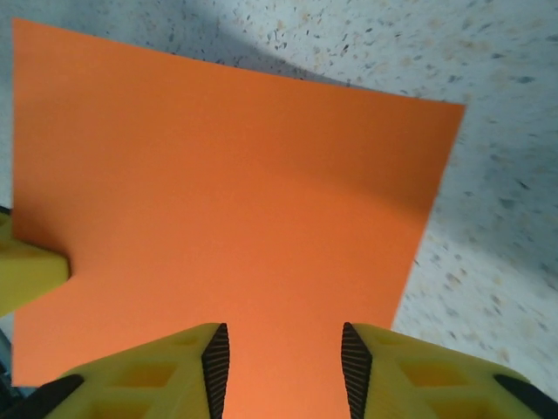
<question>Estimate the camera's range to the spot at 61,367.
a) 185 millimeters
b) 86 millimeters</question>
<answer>a)</answer>
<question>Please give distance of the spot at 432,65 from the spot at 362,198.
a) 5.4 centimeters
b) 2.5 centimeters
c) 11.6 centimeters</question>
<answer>a)</answer>
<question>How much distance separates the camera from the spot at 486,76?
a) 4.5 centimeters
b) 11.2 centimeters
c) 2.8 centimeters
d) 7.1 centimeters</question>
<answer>b)</answer>
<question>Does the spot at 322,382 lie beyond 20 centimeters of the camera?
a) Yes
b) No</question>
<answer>b)</answer>
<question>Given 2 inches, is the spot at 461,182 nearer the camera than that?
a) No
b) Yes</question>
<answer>a)</answer>
